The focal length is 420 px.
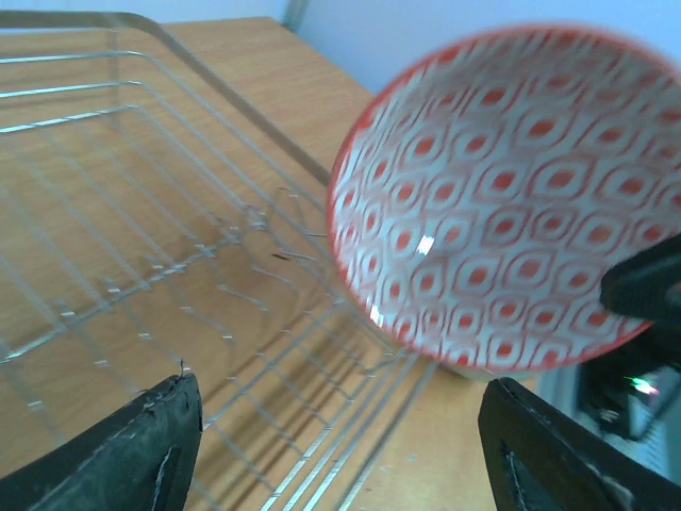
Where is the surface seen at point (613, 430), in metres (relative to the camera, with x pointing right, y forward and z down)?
(0.310, 0.463, 0.200)

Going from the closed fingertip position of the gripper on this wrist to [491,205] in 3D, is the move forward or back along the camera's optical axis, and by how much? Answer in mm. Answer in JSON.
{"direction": "forward", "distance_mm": 81}

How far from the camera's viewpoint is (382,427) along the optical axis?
35.1 cm

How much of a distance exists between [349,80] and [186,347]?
0.62m

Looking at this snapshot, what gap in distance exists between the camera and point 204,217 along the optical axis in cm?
41.4

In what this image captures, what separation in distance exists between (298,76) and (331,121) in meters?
0.12

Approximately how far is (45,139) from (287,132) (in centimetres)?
28.4

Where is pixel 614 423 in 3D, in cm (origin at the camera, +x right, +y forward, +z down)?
(31.7, 47.1, 19.5)

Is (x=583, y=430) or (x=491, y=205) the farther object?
(x=491, y=205)

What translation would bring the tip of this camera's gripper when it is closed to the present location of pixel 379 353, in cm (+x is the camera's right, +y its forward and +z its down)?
(4.0, 30.4, 6.4)

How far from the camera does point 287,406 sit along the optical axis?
1.072 ft

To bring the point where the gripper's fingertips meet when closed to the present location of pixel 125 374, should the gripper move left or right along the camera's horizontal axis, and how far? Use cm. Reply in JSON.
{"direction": "left", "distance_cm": 14.9}

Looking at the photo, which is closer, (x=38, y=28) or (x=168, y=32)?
(x=38, y=28)

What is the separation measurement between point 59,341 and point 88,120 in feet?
0.83

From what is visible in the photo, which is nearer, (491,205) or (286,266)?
(491,205)

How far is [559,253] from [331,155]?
44.7cm

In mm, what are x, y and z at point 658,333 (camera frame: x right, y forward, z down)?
(342, 439, 87)

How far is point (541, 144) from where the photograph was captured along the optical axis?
0.16m

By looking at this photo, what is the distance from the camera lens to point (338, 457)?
0.32 metres

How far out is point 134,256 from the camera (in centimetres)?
35.3

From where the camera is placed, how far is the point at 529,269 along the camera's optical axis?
6.91 inches

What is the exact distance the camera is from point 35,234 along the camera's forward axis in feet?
1.07

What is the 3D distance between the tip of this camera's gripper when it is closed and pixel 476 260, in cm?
11.0

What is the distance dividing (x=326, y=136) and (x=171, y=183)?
263 mm

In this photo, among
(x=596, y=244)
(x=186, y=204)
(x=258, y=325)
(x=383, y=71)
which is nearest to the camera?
(x=596, y=244)

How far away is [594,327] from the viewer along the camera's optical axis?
166 millimetres

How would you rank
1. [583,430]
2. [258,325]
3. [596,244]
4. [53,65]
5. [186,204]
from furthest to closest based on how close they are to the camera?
1. [53,65]
2. [186,204]
3. [258,325]
4. [596,244]
5. [583,430]
